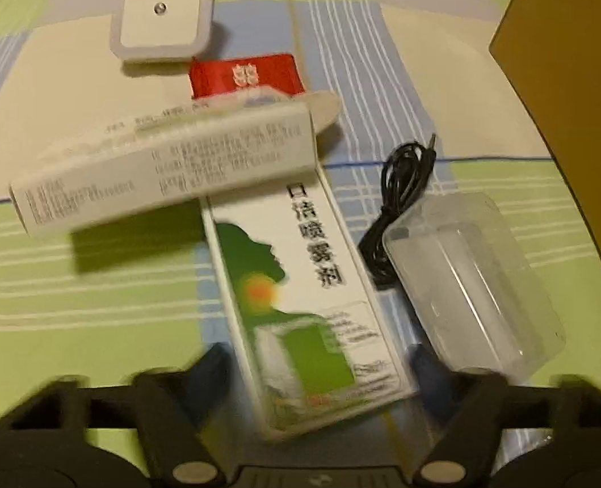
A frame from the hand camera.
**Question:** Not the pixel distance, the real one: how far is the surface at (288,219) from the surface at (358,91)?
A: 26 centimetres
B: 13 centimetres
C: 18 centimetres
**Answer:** B

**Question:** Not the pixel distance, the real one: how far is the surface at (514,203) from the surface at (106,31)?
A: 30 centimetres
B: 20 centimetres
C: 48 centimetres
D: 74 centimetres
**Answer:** A

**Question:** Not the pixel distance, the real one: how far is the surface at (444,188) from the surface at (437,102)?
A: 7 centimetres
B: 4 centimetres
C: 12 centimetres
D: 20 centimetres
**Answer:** A

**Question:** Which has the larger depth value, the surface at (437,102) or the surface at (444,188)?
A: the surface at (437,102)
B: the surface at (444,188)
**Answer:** A

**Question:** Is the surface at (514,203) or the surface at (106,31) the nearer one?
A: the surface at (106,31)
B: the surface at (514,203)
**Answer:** B

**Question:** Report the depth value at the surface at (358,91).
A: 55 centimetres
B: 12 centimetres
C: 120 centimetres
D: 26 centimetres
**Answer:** D

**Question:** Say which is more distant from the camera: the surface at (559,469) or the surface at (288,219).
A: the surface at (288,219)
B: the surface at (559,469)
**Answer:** A

